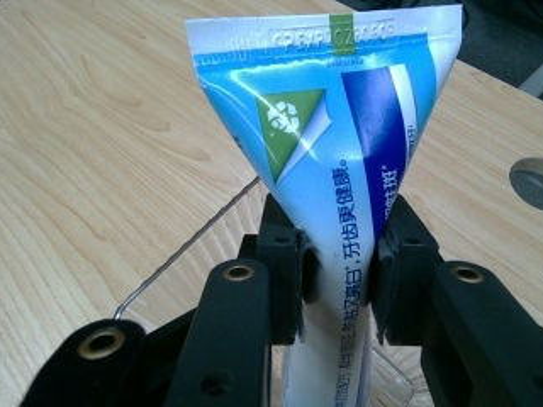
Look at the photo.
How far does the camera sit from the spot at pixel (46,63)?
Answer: 37.2cm
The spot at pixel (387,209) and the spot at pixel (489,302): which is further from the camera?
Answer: the spot at pixel (387,209)
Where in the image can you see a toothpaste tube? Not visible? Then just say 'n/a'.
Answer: (341,170)
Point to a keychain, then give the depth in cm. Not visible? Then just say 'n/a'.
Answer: n/a
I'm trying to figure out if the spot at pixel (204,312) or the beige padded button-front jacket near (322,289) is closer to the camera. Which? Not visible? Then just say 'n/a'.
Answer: n/a
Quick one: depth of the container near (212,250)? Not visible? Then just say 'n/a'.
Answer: 14.6cm
